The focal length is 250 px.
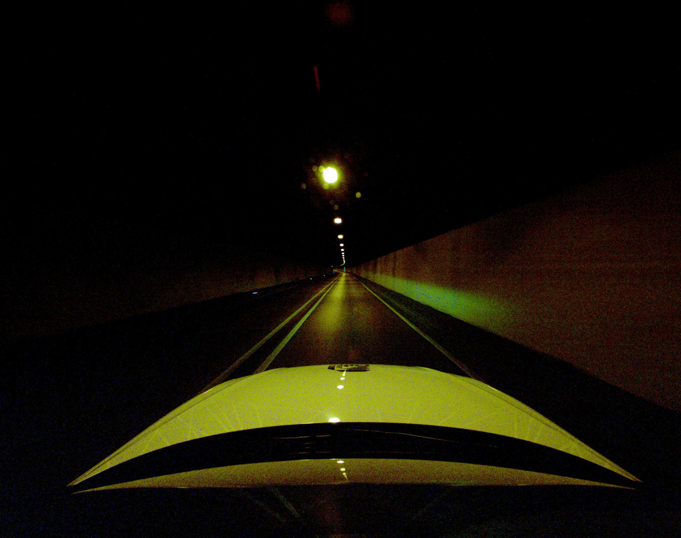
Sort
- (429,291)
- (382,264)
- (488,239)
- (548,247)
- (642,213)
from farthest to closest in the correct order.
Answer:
(382,264)
(429,291)
(488,239)
(548,247)
(642,213)

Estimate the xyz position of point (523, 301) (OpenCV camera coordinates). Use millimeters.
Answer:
(3223, 602, 4601)

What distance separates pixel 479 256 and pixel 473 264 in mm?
352

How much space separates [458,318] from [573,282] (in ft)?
12.5

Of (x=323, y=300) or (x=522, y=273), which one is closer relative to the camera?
(x=522, y=273)

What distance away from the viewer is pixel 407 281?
1332 centimetres

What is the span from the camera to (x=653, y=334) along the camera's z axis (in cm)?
264

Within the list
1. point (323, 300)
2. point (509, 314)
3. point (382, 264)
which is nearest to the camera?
point (509, 314)

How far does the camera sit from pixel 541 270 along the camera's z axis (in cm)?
421

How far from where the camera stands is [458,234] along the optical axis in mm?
7343

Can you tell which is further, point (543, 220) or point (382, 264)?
point (382, 264)

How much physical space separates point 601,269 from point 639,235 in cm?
55

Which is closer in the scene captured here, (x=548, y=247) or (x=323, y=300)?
(x=548, y=247)

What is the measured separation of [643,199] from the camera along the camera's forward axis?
279 centimetres

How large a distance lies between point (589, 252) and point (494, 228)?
227cm

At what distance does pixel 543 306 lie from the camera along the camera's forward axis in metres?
4.13

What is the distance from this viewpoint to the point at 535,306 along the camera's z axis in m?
4.30

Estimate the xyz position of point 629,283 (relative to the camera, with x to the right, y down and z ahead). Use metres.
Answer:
(3.23, 0.17, 2.89)

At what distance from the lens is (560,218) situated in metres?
3.85

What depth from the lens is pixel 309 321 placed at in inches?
307

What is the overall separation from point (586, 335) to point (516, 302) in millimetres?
1422

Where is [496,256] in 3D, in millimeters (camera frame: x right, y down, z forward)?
(3254, -226, 5492)

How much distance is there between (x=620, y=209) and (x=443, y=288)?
18.2ft
